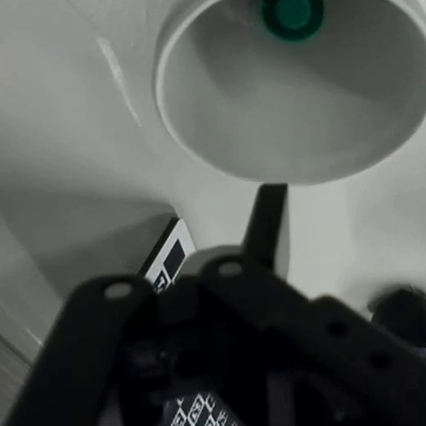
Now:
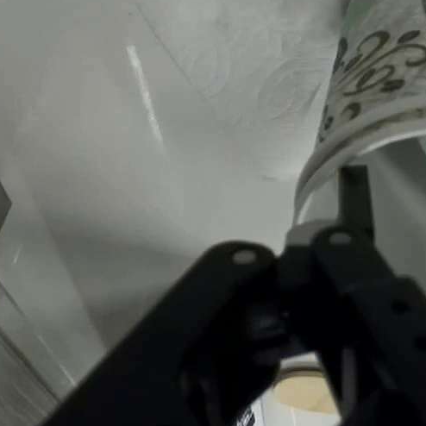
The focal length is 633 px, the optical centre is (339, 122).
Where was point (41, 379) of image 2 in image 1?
[6, 342]
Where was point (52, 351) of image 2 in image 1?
[16, 315]
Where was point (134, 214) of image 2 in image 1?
[58, 159]
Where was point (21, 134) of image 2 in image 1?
out of view
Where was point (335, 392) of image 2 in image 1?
on the gripper
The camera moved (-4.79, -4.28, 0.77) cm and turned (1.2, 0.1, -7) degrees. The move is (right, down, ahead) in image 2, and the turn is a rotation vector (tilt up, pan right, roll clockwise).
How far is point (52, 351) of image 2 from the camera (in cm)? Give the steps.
In image 1: (16, 315)
Lens distortion: small
Without the rotation = (16, 315) rotated by (-1.2, -0.1, 7) degrees = (-9, 288)
Shift in y = 288 − 351 = -63 px
Pixels from centre = 288 − 122 = 166 px
Depth = (focal length × move down − pixels from centre × move ahead) ÷ shift = (633 × (-4.28) − 166 × 0.77) ÷ (-63) = (-2709.24 − 127.82) ÷ (-63) = -2837.06 ÷ (-63) = 45.0 cm
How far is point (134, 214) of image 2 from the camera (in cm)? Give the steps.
In image 1: (58, 159)
Lens distortion: small
Without the rotation = (58, 159) rotated by (-1.2, -0.1, 7) degrees = (53, 138)
Shift in x = 53 − 134 = -81 px
Pixels from centre = 53 − 339 = -286 px
Depth = (focal length × move right − pixels from centre × move ahead) ÷ shift = (633 × (-4.79) − (-286) × 0.77) ÷ (-81) = (-3032.07 − (-220.22)) ÷ (-81) = -2811.85 ÷ (-81) = 34.7 cm
